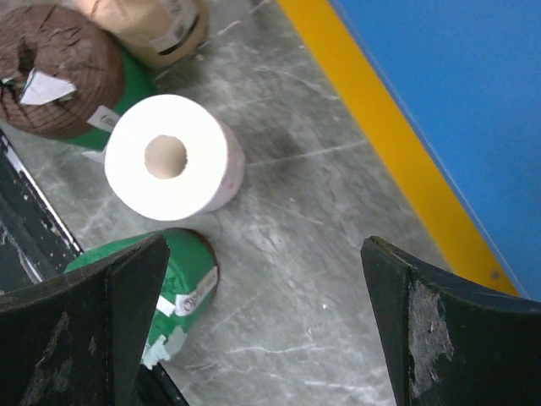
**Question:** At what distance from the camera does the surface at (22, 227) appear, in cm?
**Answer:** That's 41.0 cm.

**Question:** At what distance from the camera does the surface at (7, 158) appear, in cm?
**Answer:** That's 40.9 cm.

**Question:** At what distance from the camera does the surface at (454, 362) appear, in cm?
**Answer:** That's 7.8 cm.

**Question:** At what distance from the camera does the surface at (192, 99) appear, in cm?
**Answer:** That's 39.7 cm.

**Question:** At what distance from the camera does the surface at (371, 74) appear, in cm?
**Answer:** That's 37.8 cm.

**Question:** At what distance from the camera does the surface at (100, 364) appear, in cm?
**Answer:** That's 9.0 cm.

